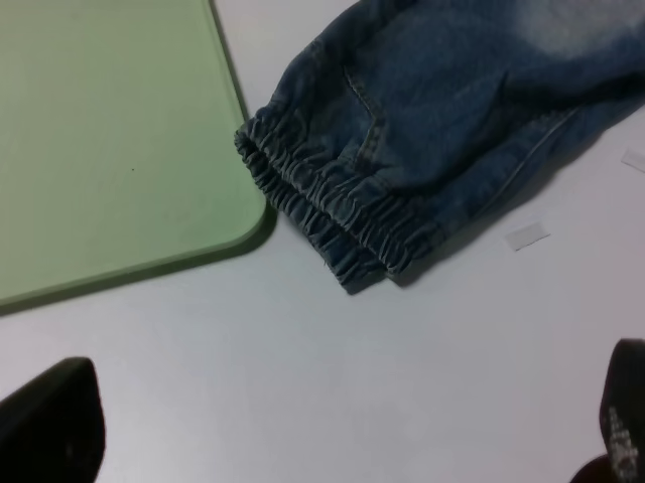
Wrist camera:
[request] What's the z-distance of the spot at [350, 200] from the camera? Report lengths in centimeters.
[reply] 36.4
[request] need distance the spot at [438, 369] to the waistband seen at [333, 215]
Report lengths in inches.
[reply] 4.3
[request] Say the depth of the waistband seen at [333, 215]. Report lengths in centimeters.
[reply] 36.3
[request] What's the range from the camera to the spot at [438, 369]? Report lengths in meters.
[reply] 0.357
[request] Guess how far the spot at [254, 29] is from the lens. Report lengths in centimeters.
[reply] 50.2
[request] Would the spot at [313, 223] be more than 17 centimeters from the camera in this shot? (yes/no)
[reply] Yes.
